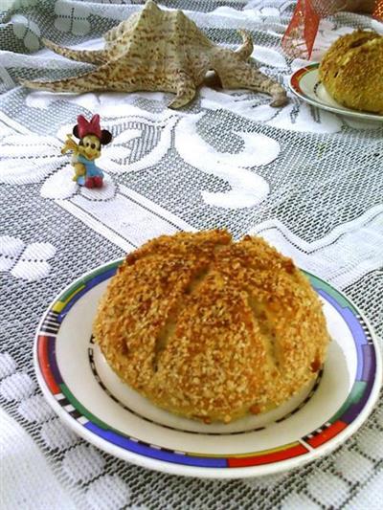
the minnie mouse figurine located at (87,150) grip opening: 30 millimetres
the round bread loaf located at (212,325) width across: 124 millimetres
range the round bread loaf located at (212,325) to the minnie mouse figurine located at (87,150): 266 millimetres
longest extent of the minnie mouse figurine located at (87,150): 55 millimetres
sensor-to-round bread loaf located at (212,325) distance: 496 millimetres
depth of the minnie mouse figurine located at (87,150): 718 millimetres
